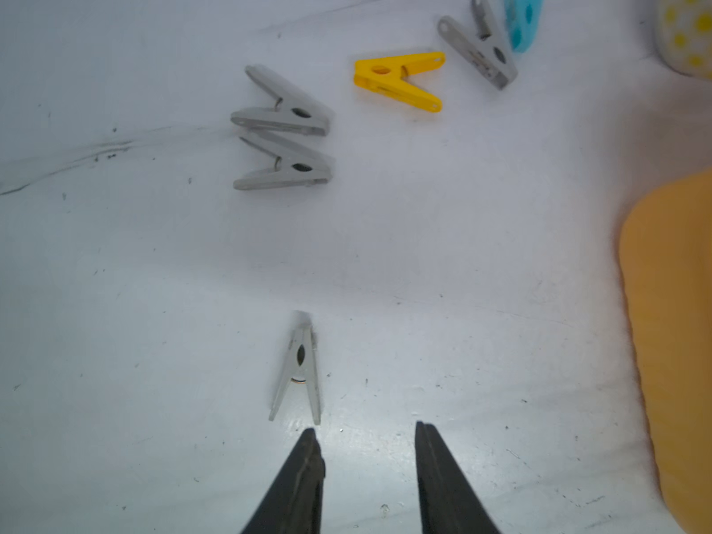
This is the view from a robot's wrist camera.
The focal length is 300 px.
Operator: What's the distance to the grey clothespin at pixel (x=301, y=366) from the camera position?
Robot: Maybe 0.184 metres.
Operator: Give the 3D distance separating the surface at (x=564, y=60) and the teal peg at pixel (x=521, y=23).
Robot: 0.038 metres or so.
Operator: The grey peg at pixel (x=479, y=46) — depth?
Robot: About 0.182 metres from the camera.
Operator: Compute the norm of the vector from the yellow clothespin at pixel (x=401, y=80) to the grey clothespin at pixel (x=301, y=366).
Robot: That's roughly 0.171 metres.
Operator: Would you say the teal peg at pixel (x=521, y=23) sits under 0.13 metres away from the camera? Reply YES or NO.
Robot: NO
Operator: How much is the distance from the grey peg at pixel (x=479, y=46) to the surface at (x=470, y=423)?
Robot: Best guess: 0.221 metres.
